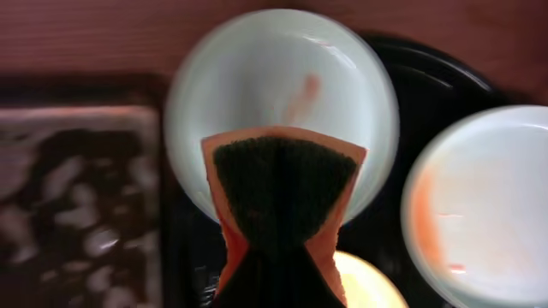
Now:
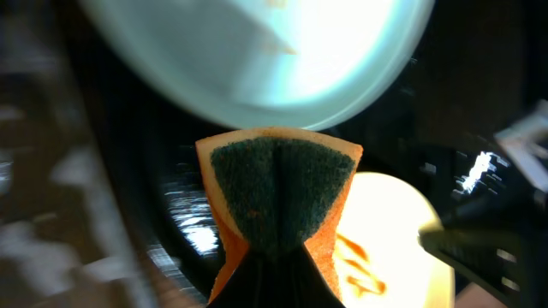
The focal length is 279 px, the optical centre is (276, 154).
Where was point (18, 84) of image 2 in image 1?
[132, 192]
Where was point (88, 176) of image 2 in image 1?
[151, 249]
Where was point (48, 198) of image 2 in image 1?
[126, 258]
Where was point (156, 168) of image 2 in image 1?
[190, 250]
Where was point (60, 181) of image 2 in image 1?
[135, 249]
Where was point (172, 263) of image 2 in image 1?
out of view
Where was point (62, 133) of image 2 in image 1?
[144, 221]
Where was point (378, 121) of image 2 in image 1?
[357, 241]
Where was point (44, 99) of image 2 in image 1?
[141, 201]
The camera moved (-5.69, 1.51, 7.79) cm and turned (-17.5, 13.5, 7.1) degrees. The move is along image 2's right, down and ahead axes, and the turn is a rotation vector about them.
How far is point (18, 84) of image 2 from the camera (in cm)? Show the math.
Same point in image 1: (132, 192)
Lens distortion: small
With the camera's turn undone = (132, 192) rotated by (17.5, -13.5, -7.1) degrees = (38, 130)
Shift in y = 130 - 84 = 46 px
Pixels from centre = 130 - 154 = -24 px
Depth = (focal length × move down - pixels from centre × move ahead) / shift = (279 × 1.51 - (-24) × 7.79) / 46 = (421.29 - (-186.96)) / 46 = 608.25 / 46 = 13.2 cm
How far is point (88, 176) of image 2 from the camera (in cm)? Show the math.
Same point in image 1: (151, 249)
Lens distortion: small
With the camera's turn undone = (151, 249) rotated by (17.5, -13.5, -7.1) degrees = (82, 187)
Shift in y = 187 - 176 = 11 px
Pixels from centre = 187 - 154 = 33 px
Depth = (focal length × move down - pixels from centre × move ahead) / shift = (279 × 1.51 - 33 × 7.79) / 11 = (421.29 - 257.07) / 11 = 164.22 / 11 = 14.9 cm
